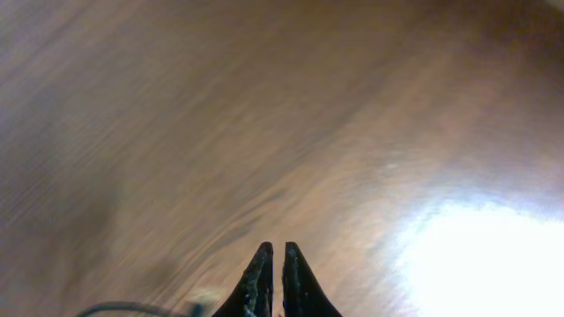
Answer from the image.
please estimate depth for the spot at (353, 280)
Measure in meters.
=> 0.272
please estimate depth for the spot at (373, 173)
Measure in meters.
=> 0.294
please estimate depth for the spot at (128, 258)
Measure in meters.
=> 0.279
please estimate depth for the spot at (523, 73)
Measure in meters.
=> 0.315
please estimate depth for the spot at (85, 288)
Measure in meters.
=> 0.273
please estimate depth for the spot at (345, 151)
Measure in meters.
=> 0.299
